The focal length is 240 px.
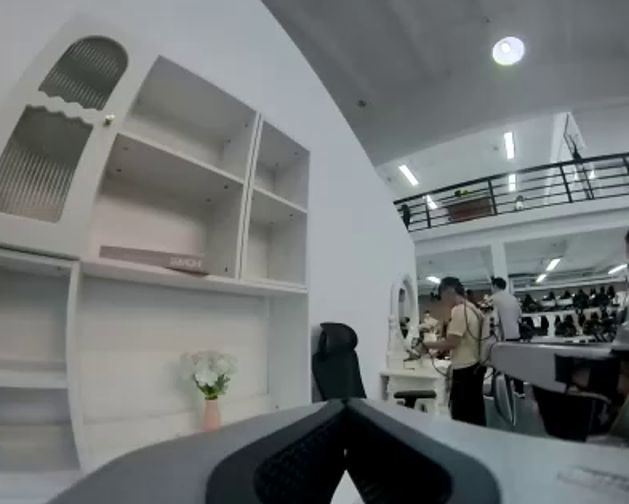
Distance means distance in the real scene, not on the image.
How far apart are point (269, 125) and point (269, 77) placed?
0.676m

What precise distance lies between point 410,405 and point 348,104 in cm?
565.3

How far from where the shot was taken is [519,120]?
11.593 feet

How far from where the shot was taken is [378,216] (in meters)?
2.074

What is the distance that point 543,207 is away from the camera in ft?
9.548

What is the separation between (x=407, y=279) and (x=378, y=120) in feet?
14.277

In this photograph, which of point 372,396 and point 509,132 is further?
point 509,132

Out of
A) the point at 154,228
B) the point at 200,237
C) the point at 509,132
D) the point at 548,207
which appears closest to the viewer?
the point at 154,228

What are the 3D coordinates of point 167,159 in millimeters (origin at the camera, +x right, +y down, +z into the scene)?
(-412, -264, 626)

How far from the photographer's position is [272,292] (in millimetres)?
826

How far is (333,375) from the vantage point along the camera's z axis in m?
1.084

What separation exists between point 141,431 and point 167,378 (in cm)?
18.9

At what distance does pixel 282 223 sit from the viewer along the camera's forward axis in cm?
105.7

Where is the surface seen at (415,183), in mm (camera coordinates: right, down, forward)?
(2343, -1685, 5372)

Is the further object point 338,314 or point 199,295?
point 338,314

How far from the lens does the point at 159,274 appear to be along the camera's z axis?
0.547 meters

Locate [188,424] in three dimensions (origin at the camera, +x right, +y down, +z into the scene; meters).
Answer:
(-0.449, 0.567, 0.664)

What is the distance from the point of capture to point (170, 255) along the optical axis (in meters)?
0.540

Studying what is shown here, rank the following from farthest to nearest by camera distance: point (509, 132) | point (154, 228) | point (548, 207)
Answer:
point (509, 132) → point (548, 207) → point (154, 228)

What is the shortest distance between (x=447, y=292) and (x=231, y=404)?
5.195ft

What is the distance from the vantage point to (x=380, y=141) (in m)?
5.176

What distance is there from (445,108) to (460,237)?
277.5 cm

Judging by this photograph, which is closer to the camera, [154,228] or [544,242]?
[154,228]
